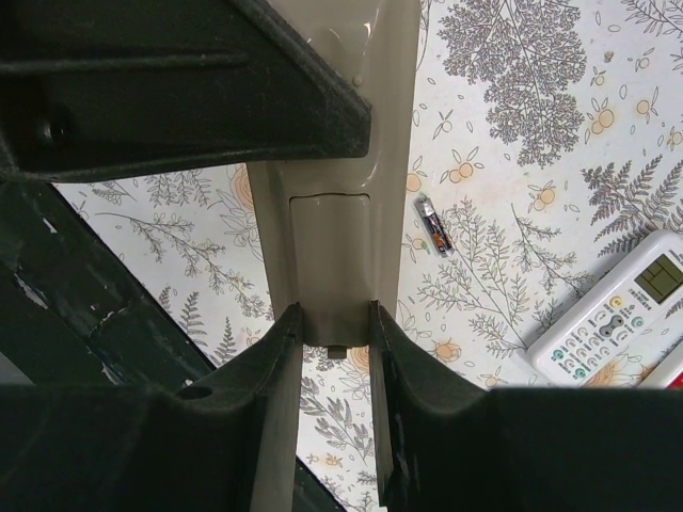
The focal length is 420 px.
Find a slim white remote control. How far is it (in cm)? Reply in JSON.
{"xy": [644, 285], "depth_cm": 28.5}
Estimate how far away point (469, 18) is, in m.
0.249
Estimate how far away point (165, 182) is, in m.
0.274
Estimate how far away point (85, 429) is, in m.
0.032
